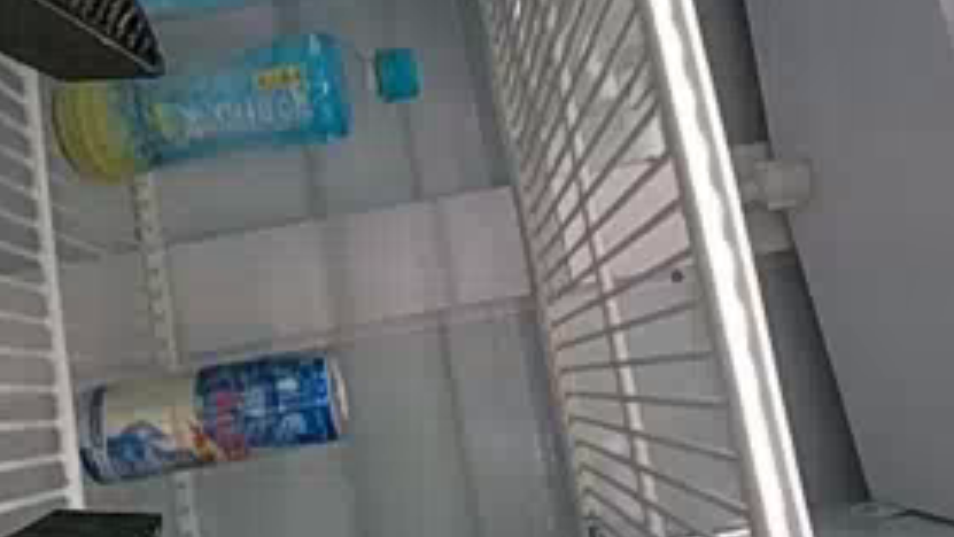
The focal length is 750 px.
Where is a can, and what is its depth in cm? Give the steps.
Location: (177, 425)
Edge pixels: (82, 440), (343, 392)
Span in pixels = sqrt((343 - 82)^2 + (440 - 392)^2) = 265 px
Real span: about 13.3 cm
Distance from the camera = focal length * real span / span in pixels = 750 * 13.3 / 265 = 37.6 cm
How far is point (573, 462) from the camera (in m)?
0.534
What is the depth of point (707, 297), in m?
0.222
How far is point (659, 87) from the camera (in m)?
0.231
